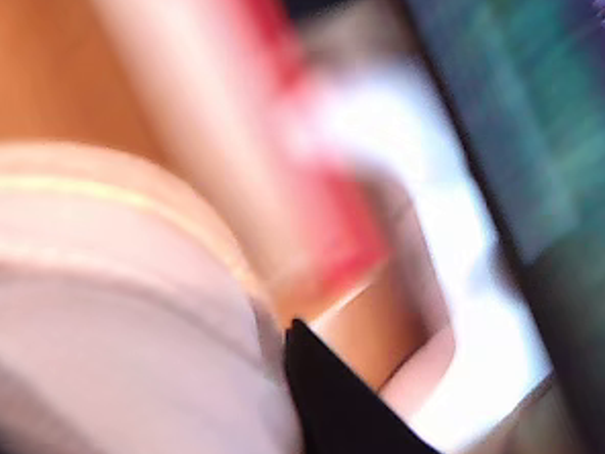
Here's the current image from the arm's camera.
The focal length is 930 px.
> The spot at 567,91 or the spot at 27,88, farther from camera?
spot at 27,88
> whats closer to the camera the spot at 362,54 or the spot at 532,11
spot at 532,11
> Would you say the spot at 495,207 lies more than 380 mm from where the camera is?
No.
> How much distance separates the camera from the spot at 436,50 (mm)? Digits only.
263
> Report the depth value at the spot at 360,121. Report lengths in mm. Digits only.
363
> Please compute the straight-line distance between the spot at 362,54 and the spot at 532,11. Report lengths in mm. Digits only.
137
